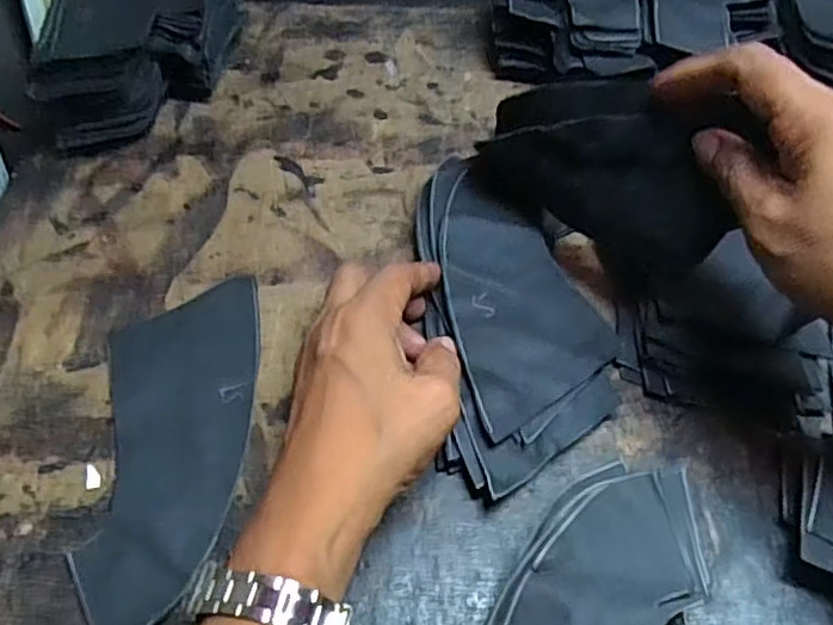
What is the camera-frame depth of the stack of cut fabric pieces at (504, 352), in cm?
35.7
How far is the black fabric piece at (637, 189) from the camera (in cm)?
34.4
